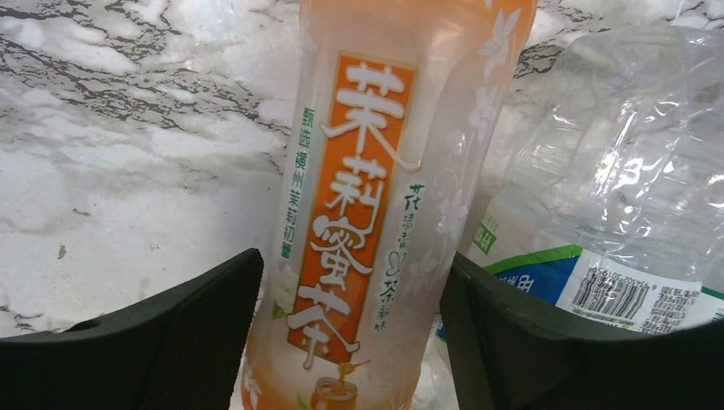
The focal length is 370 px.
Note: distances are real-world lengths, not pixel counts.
Going straight from the spot at <312, 89> to the spot at <336, 385> covers 0.082 meters.
The spot at <153, 389> appears at a camera distance of 0.072 meters.
In this photo, of the spot at <83, 309> and the spot at <299, 201>, the one closer to the camera is the spot at <299, 201>.
The distance between the lens and the spot at <336, 385> is 0.107 meters.
Depth-wise, of the spot at <312, 89> and the spot at <643, 258>, the nearer is the spot at <312, 89>.
